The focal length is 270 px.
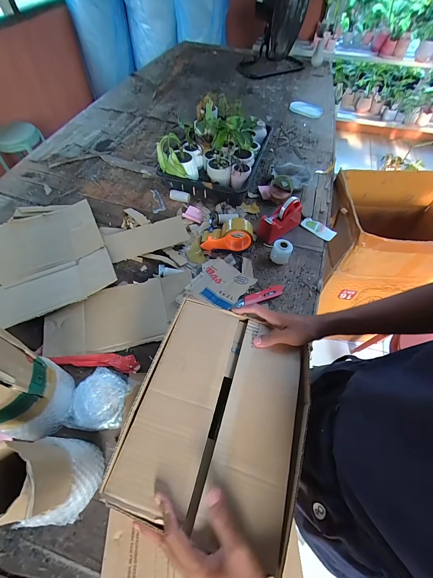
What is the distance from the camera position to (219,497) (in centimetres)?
32.5

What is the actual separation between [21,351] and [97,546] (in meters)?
0.363

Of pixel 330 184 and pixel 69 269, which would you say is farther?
pixel 330 184

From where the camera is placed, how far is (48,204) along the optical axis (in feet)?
3.039

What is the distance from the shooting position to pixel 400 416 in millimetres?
250

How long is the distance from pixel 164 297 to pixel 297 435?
45.9 cm

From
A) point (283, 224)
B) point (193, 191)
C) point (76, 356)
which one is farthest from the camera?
point (193, 191)

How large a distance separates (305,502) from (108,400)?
413 millimetres

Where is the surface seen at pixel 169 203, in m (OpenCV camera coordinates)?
(-0.172, -0.313, 0.971)

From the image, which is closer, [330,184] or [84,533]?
[84,533]

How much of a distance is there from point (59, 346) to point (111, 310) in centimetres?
14.6

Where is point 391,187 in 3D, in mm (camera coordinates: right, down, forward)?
(735, -426, 1120)

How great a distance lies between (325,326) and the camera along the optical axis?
1.492 ft

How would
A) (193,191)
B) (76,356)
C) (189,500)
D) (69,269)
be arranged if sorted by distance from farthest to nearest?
1. (193,191)
2. (69,269)
3. (76,356)
4. (189,500)

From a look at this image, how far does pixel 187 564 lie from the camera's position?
0.985 ft

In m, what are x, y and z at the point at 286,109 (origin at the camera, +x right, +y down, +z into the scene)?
(0.365, -0.933, 1.383)

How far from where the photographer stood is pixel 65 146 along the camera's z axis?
1121mm

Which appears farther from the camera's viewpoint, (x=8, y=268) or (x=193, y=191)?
(x=193, y=191)

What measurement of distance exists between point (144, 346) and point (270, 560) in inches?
17.95

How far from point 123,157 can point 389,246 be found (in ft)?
3.468

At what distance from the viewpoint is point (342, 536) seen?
1.144ft

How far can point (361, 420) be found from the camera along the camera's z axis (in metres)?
0.306

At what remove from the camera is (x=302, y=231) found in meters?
0.918
